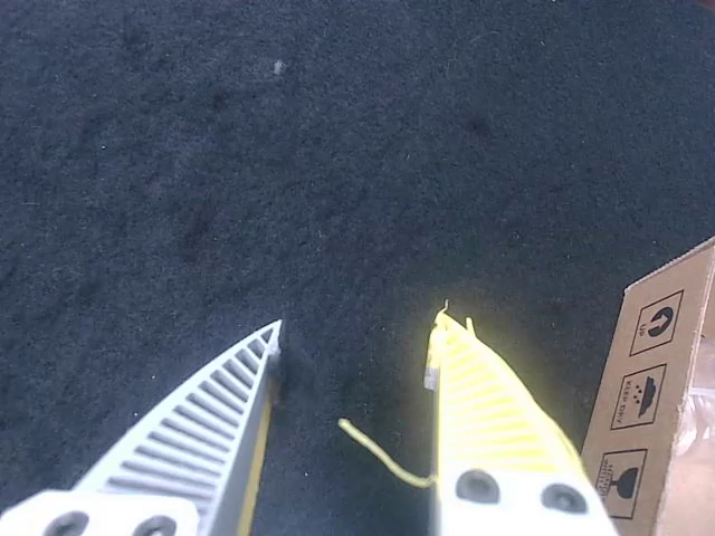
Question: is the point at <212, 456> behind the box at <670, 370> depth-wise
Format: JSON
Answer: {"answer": false}

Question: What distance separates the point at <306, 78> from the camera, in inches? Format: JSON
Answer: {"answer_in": 9.5}

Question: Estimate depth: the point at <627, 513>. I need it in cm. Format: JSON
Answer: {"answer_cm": 15.2}

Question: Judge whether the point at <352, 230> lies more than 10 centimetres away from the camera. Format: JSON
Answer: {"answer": true}

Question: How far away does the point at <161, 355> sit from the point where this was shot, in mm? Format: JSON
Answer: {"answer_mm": 186}

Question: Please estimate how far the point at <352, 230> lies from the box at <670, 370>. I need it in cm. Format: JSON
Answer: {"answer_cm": 12.6}

